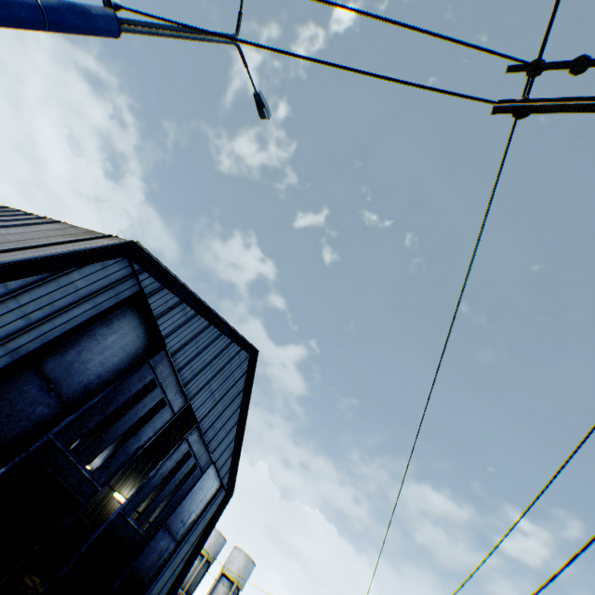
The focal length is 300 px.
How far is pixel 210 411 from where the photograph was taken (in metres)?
20.2

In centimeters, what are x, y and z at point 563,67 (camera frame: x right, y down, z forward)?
(222, -192, 248)

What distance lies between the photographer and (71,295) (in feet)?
36.0

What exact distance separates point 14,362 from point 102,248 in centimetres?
466

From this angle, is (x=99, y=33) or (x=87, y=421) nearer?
(x=99, y=33)

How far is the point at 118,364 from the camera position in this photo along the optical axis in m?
13.9

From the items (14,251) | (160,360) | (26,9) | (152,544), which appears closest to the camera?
(26,9)

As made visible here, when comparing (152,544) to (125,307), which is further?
(152,544)

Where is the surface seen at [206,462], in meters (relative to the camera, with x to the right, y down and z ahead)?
(-6.42, 11.68, 21.06)

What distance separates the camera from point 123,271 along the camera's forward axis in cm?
1246

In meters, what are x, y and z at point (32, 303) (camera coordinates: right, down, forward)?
(-8.94, 0.20, 10.02)

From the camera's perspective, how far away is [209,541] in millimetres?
45250

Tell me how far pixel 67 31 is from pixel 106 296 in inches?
441

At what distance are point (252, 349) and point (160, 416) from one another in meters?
8.02

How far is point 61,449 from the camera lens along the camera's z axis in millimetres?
11977

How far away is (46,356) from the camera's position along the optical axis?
11.2m

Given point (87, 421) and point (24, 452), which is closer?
point (24, 452)

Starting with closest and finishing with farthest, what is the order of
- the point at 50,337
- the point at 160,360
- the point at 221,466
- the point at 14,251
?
the point at 14,251, the point at 50,337, the point at 160,360, the point at 221,466

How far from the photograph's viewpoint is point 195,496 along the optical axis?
21219 mm

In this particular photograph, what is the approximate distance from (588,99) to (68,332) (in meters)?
14.2

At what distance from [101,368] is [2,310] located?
15.6ft

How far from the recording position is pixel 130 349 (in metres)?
14.2

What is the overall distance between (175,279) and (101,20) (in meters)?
12.6
